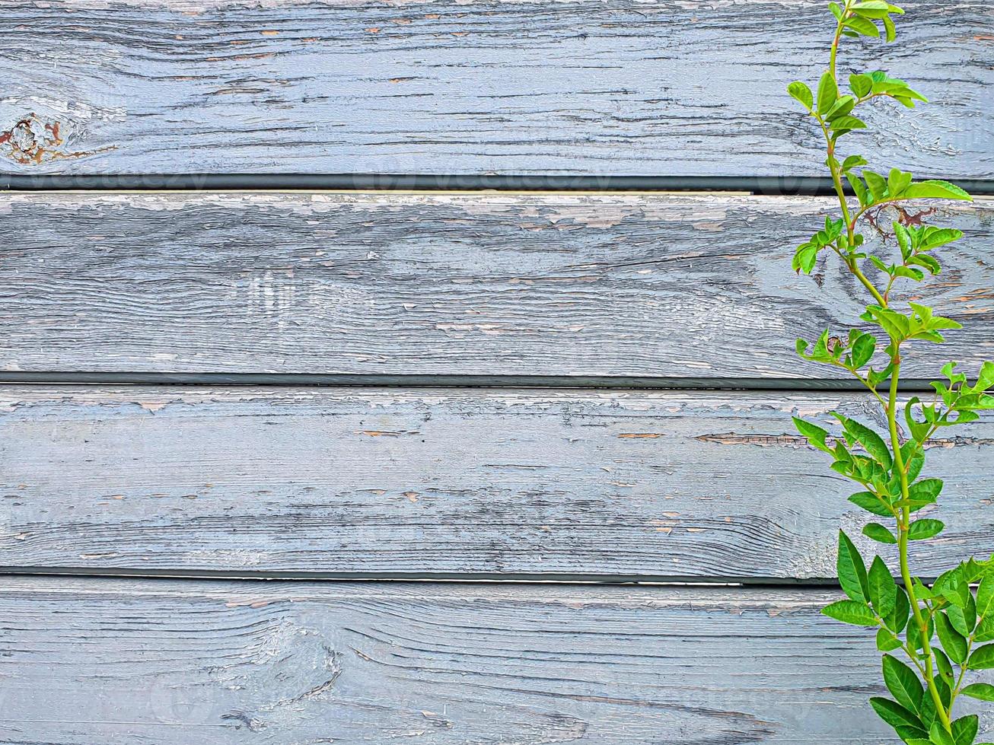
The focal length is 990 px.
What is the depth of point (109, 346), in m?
0.72
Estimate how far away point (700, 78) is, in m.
0.72
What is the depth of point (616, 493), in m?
0.72
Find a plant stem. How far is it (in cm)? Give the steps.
Position in the image: (904, 536)
Edges: (890, 347), (949, 734)
Apparent span = sqrt((949 - 890)^2 + (734 - 347)^2) = 391 px
Actual span ≈ 25.0 cm
Depth = focal length * actual span / apparent span = 990 * 25.0 / 391 = 63.3 cm
